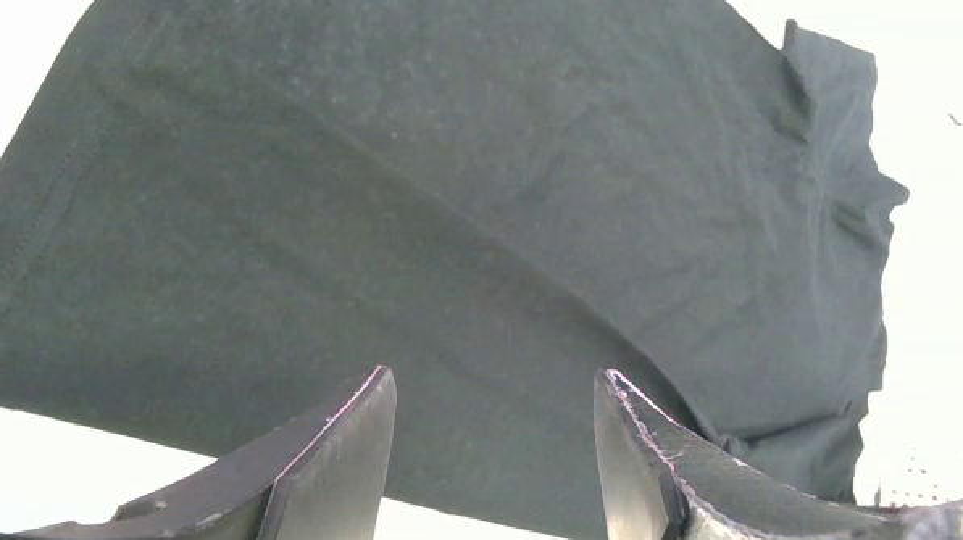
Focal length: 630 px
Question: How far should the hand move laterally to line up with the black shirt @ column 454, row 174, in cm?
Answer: left by 2.5cm

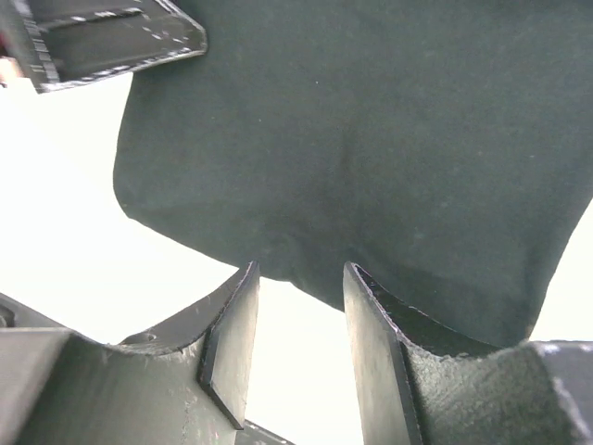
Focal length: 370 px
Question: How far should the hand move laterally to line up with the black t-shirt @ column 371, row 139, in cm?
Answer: right by 3.5cm

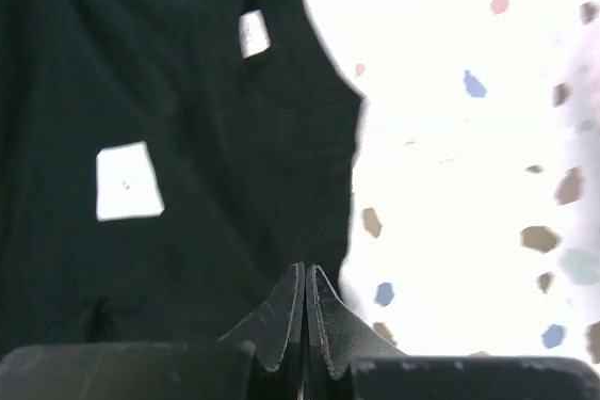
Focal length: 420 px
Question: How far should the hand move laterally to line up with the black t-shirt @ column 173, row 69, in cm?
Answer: left by 9.2cm

